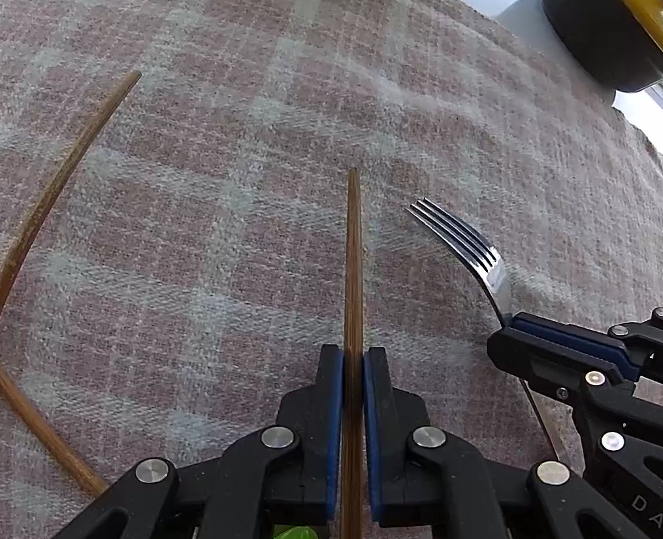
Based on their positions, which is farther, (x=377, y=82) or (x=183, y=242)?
(x=377, y=82)

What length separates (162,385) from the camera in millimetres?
113

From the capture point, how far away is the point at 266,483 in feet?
0.231

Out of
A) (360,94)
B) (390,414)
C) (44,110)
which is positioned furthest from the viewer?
(360,94)

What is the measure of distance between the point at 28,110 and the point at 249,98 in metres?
0.090

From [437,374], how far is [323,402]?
0.070 meters

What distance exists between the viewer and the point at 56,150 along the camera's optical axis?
114mm

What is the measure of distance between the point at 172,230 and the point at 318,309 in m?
0.056

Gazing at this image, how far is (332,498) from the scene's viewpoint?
0.230 feet

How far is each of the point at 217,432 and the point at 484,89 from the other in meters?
0.212

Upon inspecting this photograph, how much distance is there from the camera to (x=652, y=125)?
324 millimetres

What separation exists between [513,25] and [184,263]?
0.289 meters

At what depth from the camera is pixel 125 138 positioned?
125 mm

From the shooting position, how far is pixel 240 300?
0.419 feet

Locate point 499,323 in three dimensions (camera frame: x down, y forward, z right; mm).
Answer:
(24, 163, 73)

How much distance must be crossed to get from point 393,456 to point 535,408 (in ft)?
0.391

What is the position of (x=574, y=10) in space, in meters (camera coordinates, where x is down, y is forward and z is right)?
(-0.219, 0.242, 0.204)

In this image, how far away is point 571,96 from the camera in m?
0.241

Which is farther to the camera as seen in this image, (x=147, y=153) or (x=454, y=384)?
(x=454, y=384)

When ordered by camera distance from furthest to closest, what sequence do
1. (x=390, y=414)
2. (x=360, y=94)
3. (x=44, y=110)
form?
(x=360, y=94) > (x=44, y=110) > (x=390, y=414)

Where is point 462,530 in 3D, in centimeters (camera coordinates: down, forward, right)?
(4.3, 5.3, 2.1)

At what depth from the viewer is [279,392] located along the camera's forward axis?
12.5 centimetres

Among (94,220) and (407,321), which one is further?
(407,321)
